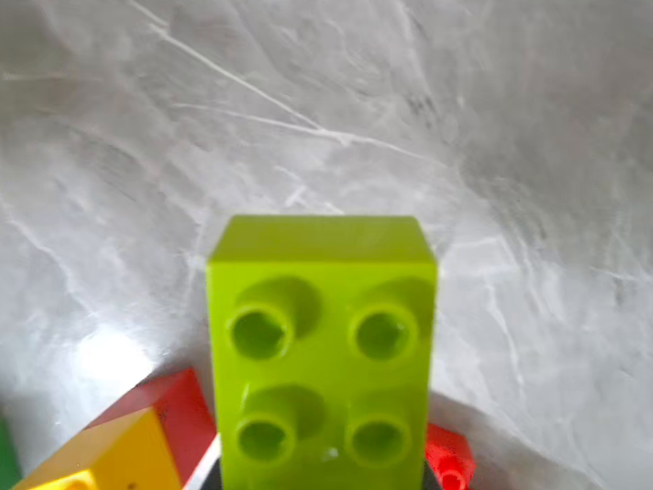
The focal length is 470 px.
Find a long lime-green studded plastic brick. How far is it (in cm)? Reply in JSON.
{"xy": [321, 286], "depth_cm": 6.6}
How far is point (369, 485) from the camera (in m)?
0.07
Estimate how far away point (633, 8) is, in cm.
17.9
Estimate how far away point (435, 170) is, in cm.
19.1
